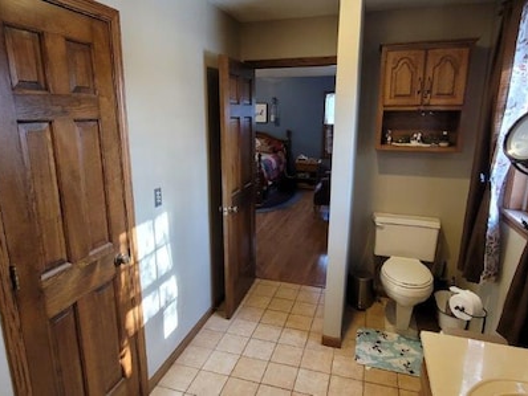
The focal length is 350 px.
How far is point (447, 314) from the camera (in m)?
2.52
